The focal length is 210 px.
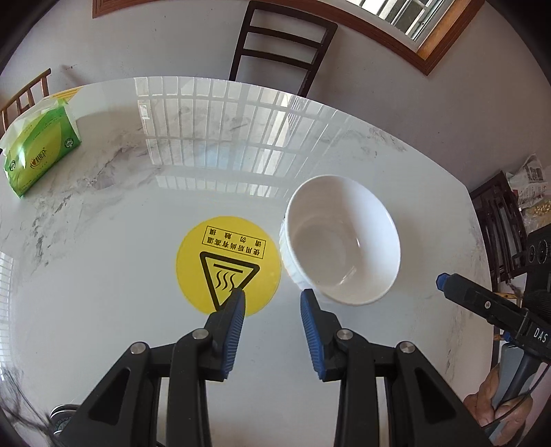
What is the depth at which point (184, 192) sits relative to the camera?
199mm

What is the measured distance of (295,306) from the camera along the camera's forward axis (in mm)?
187

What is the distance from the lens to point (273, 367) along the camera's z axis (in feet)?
0.529

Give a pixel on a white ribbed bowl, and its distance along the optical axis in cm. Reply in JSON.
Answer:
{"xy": [341, 240], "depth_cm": 22.5}

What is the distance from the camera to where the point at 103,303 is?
0.139 meters

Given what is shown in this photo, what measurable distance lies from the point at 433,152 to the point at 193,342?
5.142 feet

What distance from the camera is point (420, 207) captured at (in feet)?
0.996

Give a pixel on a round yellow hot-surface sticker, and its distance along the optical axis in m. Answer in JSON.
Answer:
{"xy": [227, 264], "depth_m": 0.185}

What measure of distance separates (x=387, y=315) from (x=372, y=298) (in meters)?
0.100

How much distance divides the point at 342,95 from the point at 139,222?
0.993 metres

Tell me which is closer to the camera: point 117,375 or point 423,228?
point 117,375

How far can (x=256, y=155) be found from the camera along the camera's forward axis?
24.0 cm

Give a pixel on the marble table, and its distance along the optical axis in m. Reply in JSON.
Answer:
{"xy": [103, 292], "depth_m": 0.142}

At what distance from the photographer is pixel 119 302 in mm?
145

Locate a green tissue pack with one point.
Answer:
[38, 151]

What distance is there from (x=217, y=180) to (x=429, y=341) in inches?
13.94

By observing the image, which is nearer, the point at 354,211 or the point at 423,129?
the point at 354,211

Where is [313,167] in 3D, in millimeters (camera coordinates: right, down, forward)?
(53, -90, 257)

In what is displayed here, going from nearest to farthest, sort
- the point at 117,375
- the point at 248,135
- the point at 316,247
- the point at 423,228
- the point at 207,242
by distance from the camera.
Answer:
the point at 117,375 < the point at 207,242 < the point at 316,247 < the point at 248,135 < the point at 423,228

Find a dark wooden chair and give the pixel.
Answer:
(279,44)

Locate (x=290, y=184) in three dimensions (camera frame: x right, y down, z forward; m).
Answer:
(0.021, -0.061, 0.237)

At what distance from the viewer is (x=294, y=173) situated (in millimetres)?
245
